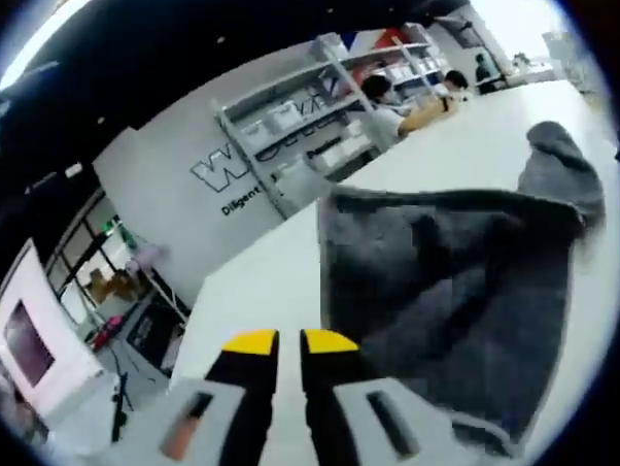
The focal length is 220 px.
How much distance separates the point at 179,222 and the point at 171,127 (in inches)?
47.03

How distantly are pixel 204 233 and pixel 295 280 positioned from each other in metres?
2.246

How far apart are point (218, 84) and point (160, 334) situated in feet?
9.969

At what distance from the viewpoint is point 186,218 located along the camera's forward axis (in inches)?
88.70

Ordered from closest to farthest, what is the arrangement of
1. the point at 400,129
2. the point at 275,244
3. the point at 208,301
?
1. the point at 208,301
2. the point at 275,244
3. the point at 400,129

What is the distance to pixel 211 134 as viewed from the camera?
2.231 meters

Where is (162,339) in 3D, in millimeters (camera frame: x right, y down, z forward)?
(-1473, 1088, 1616)

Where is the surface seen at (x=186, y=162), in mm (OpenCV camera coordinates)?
(-1446, -834, 2170)

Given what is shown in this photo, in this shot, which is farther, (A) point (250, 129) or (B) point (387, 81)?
(A) point (250, 129)

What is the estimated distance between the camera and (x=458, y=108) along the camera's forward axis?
1119 mm

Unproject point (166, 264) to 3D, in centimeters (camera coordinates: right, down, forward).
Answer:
(-171.7, 38.4, 217.5)

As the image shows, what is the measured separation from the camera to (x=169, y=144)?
6.716ft

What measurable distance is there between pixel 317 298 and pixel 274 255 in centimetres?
35.4

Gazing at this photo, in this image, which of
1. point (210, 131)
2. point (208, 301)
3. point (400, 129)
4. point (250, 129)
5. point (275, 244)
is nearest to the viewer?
point (208, 301)

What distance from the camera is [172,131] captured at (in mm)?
2035

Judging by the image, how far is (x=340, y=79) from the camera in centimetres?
255.3

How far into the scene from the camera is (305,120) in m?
1.928

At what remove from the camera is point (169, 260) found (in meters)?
2.192

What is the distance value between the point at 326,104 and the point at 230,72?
1424 millimetres

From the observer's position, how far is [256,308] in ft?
1.488

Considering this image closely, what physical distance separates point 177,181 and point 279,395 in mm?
2585

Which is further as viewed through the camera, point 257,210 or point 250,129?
point 257,210

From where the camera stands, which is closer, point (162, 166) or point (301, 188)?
point (301, 188)
